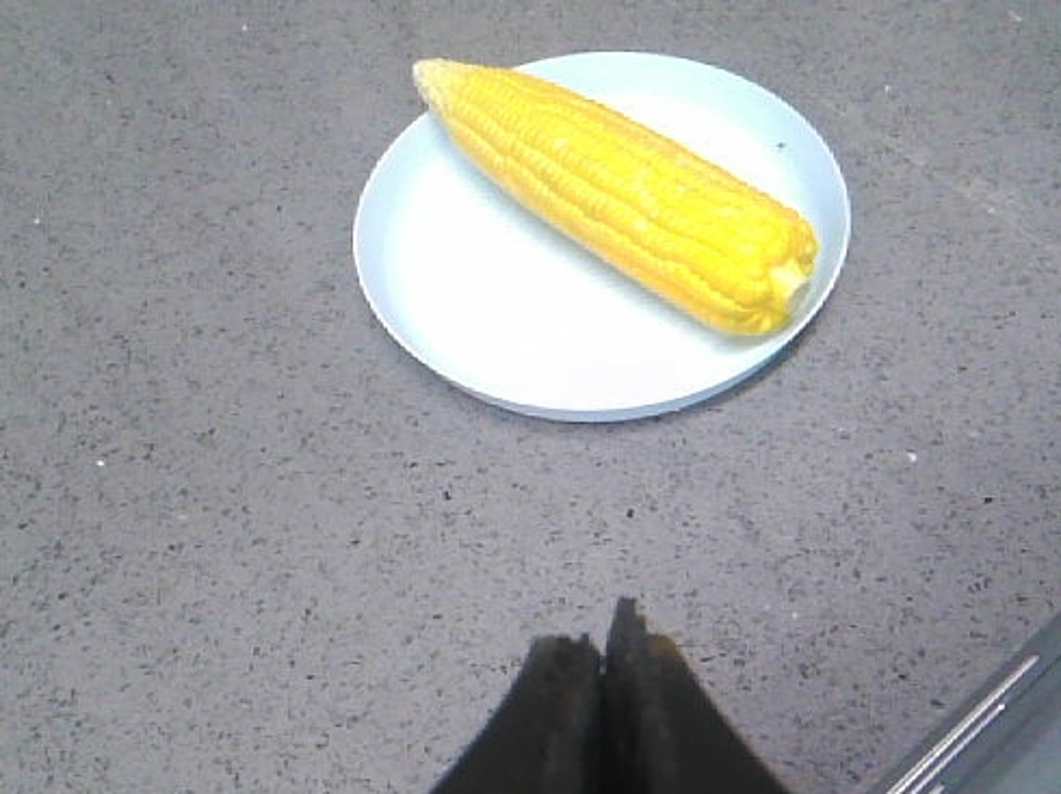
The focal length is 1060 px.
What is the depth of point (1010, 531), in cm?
33.5
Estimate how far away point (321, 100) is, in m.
0.47
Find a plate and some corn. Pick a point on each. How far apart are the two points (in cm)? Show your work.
Plate: pixel (507, 308), depth ~ 39.1 cm
Corn: pixel (700, 236), depth ~ 35.0 cm
Gap in the image plane ~ 7.0 cm
Depth gap = 39.1 - 35.0 = 4.1 cm
Total distance = sqrt(gap in the image plane**2 + depth gap**2) = sqrt(7.0**2 + 4.1**2) = 8.1 cm
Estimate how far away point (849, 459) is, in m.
0.35
